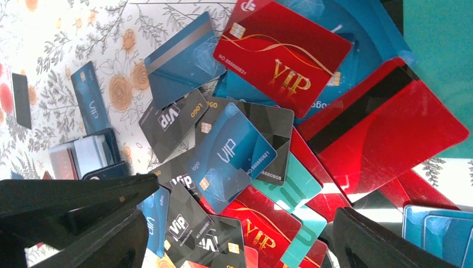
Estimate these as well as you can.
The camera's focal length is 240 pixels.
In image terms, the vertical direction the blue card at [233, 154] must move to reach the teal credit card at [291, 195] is down.
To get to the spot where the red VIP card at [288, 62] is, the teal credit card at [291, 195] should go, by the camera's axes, 0.005 metres left, 0.090 metres up and 0.011 metres back.
